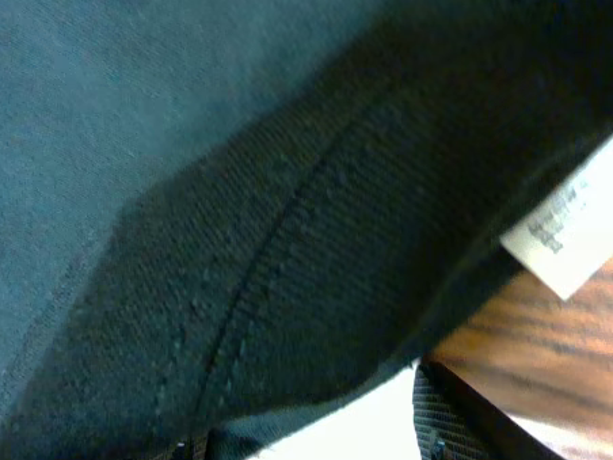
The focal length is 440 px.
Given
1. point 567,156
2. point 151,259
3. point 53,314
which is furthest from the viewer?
point 53,314

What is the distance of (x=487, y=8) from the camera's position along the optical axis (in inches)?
2.90

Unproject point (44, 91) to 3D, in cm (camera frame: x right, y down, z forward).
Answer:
(-6.3, -3.3, 10.5)

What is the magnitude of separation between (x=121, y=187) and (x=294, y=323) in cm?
5.4

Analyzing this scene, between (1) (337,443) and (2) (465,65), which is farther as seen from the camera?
(1) (337,443)

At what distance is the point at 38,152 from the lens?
11.0cm

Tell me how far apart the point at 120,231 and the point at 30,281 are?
3.8cm

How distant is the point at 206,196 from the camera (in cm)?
9.2

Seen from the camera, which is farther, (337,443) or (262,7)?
(337,443)

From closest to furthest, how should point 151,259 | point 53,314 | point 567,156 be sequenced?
point 567,156 → point 151,259 → point 53,314

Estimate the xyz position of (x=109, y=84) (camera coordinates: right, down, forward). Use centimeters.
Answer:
(-4.5, -3.3, 9.9)

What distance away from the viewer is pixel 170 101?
3.75 inches

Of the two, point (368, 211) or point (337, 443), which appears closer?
point (368, 211)

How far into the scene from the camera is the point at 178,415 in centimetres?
7.8

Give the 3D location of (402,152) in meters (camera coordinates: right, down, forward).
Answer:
(0.017, -0.014, 0.079)

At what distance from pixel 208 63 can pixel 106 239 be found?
0.050m

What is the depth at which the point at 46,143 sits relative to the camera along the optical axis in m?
0.109

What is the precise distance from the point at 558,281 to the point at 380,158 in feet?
0.133

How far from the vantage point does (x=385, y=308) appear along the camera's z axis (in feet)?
0.280

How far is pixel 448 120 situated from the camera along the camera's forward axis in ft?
0.250

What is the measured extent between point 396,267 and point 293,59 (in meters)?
0.045

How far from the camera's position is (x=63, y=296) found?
0.380ft

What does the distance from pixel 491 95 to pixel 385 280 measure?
38 mm
